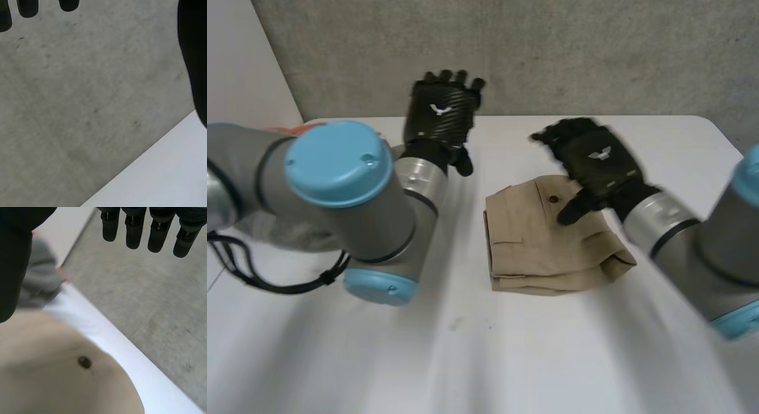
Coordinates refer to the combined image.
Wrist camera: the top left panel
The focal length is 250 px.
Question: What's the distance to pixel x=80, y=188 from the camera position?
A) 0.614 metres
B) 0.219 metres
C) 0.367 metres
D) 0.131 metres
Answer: A

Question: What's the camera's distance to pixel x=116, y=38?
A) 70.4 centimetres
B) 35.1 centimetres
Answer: A

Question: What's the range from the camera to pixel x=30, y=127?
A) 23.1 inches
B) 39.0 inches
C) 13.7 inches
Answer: A

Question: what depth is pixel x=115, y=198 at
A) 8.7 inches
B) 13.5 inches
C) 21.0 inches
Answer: C

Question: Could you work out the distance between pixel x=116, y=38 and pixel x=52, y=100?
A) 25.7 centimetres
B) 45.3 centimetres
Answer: A

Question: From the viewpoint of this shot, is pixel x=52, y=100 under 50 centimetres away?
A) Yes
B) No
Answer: B

